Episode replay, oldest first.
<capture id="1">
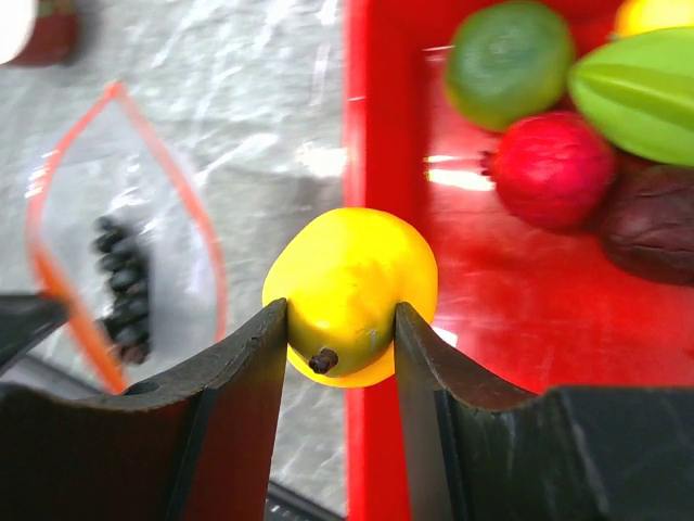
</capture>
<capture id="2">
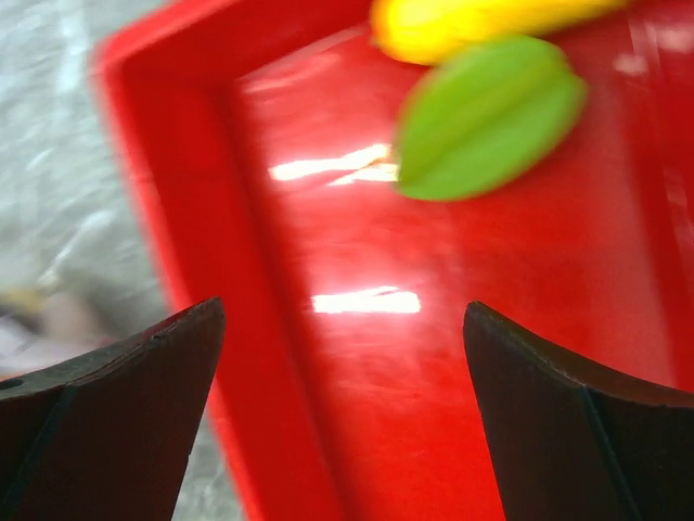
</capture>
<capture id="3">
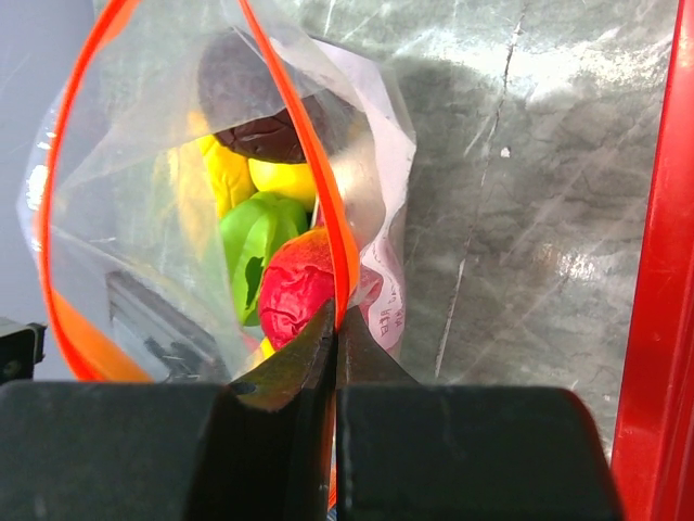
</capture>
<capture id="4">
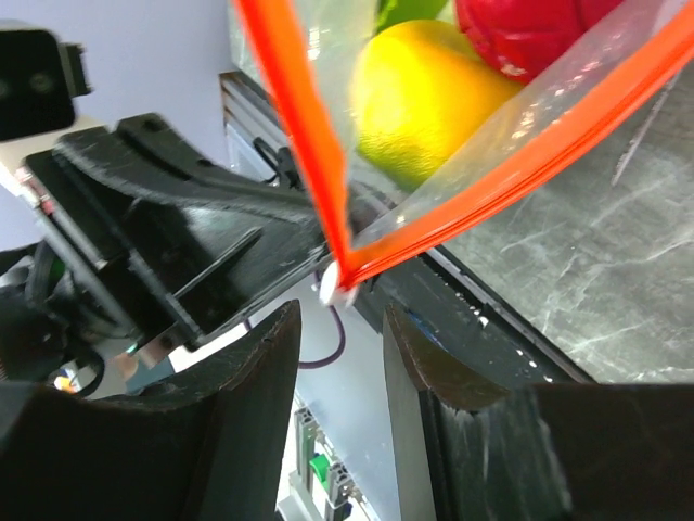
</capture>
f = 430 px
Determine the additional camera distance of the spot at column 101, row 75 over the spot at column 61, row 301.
In this image, the spot at column 101, row 75 is behind the spot at column 61, row 301 by roughly 304 mm.
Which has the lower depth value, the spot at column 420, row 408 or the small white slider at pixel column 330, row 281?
From the camera's viewpoint, the closer of the spot at column 420, row 408 and the small white slider at pixel column 330, row 281 is the spot at column 420, row 408.
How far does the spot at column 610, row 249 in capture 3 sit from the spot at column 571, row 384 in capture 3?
The distance separating the spot at column 571, row 384 in capture 3 and the spot at column 610, row 249 in capture 3 is roughly 77 mm.
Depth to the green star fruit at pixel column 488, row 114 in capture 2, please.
The range from the camera to the green star fruit at pixel column 488, row 114 in capture 2 is 201 mm.
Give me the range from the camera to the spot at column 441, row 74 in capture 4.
The scene depth at the spot at column 441, row 74 in capture 4 is 143 mm.
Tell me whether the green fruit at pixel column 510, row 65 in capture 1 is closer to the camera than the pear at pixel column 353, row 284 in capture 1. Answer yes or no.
No.
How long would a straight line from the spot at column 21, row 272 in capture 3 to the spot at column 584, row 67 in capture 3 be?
The real-world distance between the spot at column 21, row 272 in capture 3 and the spot at column 584, row 67 in capture 3 is approximately 650 mm.
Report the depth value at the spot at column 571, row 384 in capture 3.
The z-distance from the camera to the spot at column 571, row 384 in capture 3 is 226 mm.
